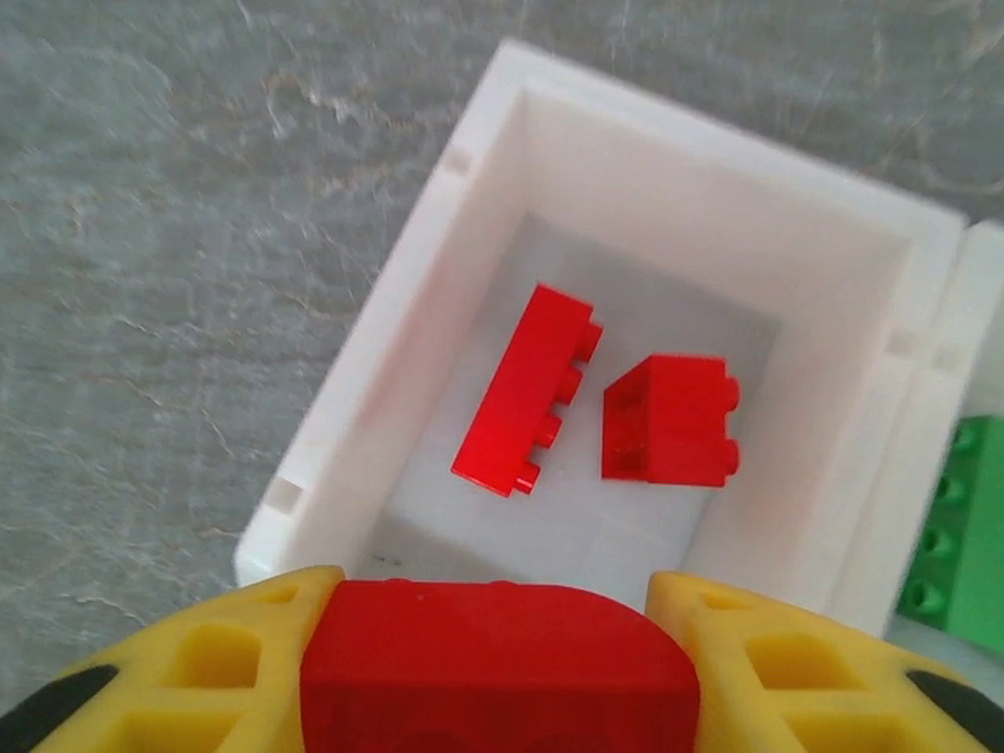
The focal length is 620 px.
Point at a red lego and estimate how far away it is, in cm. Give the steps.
Location: (667, 408)
Edges: (668, 482), (675, 357)
Apparent size = sqrt((675 - 668)**2 + (482 - 357)**2) = 125 px
Real size ~ 3.0 cm
Distance from the camera = focal length * real size / apparent size = 620 * 3.0 / 125 = 14.9 cm
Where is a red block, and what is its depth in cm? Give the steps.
Location: (416, 667)
Edges: (301, 666), (692, 666)
Apparent size = 692 - 301 = 391 px
Real size ~ 4.1 cm
Distance from the camera = focal length * real size / apparent size = 620 * 4.1 / 391 = 6.5 cm
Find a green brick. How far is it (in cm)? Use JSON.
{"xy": [953, 589], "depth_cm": 16.6}
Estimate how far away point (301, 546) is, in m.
0.145
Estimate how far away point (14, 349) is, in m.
0.228
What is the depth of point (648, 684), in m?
0.061
